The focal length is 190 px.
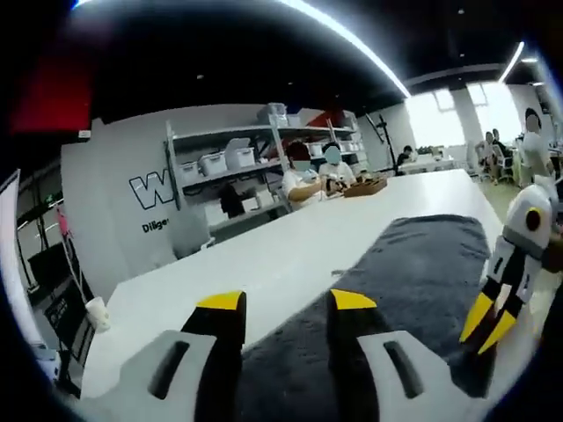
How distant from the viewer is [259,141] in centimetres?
307.2

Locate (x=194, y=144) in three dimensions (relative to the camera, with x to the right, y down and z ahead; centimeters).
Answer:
(-119.1, -87.7, 215.0)

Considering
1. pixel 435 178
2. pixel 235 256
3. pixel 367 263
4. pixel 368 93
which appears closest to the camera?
pixel 367 263

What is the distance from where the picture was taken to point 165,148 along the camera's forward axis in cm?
212.6

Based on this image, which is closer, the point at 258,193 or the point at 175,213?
the point at 175,213

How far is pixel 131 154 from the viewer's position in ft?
5.832

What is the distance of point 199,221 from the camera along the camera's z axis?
5.321ft

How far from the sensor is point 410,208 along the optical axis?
0.659 m

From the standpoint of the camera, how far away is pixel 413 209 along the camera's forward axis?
24.91 inches

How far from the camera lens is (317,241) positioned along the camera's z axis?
63.1 centimetres

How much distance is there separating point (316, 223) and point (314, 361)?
27.42 inches

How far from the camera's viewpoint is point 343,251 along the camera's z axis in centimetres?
50.0

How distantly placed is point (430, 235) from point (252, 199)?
2424 millimetres

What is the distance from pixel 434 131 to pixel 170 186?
6.421 metres

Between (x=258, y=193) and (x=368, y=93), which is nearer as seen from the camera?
(x=258, y=193)

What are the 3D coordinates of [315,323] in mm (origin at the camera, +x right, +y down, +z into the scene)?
(48, 178, 255)

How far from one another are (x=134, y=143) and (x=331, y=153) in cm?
267.1

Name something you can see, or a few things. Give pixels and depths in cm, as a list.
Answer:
- dark grey towel (413, 264): 30.5 cm
- wooden tray (365, 187): 119.6 cm
- white table (264, 255): 63.1 cm
